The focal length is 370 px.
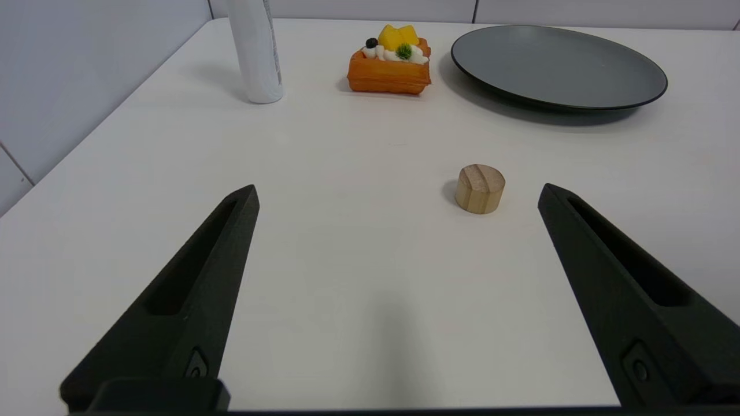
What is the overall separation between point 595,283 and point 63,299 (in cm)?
25.6

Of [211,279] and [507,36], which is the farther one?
[507,36]

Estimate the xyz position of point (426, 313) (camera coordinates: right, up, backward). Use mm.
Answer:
(28, -55, -204)

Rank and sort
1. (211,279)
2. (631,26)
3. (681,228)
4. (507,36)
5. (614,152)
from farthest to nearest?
(631,26) > (507,36) > (614,152) > (681,228) > (211,279)

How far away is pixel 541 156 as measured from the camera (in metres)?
0.319

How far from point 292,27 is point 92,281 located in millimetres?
458

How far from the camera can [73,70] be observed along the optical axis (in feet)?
1.027

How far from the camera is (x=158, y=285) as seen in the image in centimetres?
7.9

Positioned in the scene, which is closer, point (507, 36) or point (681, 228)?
point (681, 228)

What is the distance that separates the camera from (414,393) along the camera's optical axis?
17.2cm

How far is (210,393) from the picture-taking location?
5.7 cm

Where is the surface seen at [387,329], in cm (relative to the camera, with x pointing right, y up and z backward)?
(0.6, -6.1, -19.6)

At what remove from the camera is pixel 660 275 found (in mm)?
81

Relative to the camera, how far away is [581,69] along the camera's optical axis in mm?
436

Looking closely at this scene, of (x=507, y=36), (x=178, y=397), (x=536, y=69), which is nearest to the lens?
(x=178, y=397)

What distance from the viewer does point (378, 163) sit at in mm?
305

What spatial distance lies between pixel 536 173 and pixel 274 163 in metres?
0.213

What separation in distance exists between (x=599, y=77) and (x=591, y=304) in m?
0.424

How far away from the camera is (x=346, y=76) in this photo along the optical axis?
0.427 meters

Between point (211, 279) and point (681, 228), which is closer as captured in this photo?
point (211, 279)

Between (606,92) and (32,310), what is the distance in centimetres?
51.0

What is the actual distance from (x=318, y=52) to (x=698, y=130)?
0.423 m

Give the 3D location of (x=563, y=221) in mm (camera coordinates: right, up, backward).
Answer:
(54, -2, -107)
